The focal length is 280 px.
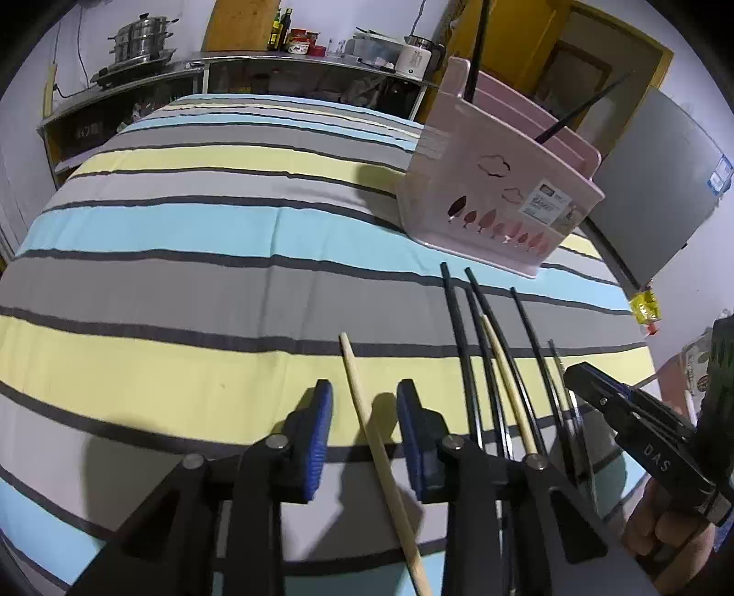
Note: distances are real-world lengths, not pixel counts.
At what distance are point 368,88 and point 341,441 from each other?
170.4cm

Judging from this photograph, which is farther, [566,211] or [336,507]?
[566,211]

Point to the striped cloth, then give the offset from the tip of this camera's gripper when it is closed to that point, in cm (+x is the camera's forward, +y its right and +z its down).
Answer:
(183, 239), offset (1.3, -11.0, -8.1)

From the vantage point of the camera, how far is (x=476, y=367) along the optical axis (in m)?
0.15

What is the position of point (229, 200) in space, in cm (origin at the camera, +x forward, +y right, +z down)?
(17.2, -9.4, -8.1)

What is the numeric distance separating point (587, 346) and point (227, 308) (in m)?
0.29

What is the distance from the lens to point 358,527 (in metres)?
0.09

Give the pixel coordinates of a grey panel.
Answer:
[661, 183]

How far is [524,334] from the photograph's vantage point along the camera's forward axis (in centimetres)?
18.5

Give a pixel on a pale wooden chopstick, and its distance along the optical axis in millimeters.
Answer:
(369, 429), 119 millimeters

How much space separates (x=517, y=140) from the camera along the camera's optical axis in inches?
5.13

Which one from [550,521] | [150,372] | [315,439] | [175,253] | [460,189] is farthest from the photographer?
[460,189]

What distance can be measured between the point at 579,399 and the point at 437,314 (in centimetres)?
14.2

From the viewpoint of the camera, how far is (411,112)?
46.61 inches

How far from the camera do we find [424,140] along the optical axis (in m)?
0.20

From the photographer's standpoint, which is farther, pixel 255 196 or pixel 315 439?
pixel 255 196

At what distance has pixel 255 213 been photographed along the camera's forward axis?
6.71 inches

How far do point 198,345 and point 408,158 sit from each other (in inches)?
11.40

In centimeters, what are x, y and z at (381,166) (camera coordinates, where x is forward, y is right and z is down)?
(25.8, 1.9, -15.1)

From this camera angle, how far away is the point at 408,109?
1.21 meters
